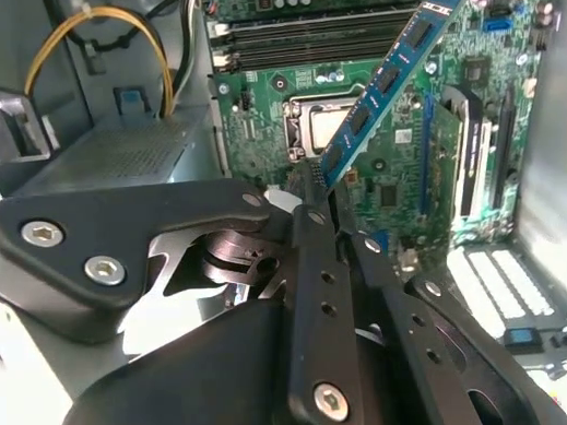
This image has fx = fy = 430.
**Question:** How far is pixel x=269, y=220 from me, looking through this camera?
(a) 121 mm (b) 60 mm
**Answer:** (a) 121 mm

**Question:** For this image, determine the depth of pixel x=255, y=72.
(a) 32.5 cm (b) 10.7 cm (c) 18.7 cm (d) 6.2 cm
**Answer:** (a) 32.5 cm

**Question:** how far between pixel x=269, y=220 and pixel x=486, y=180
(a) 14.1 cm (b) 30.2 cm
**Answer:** (b) 30.2 cm

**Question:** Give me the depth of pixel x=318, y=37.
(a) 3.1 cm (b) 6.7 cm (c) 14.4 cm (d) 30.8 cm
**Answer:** (d) 30.8 cm

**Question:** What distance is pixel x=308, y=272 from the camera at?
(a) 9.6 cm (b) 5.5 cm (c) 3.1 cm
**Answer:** (a) 9.6 cm

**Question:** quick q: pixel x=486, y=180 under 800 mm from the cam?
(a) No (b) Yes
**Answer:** (b) Yes

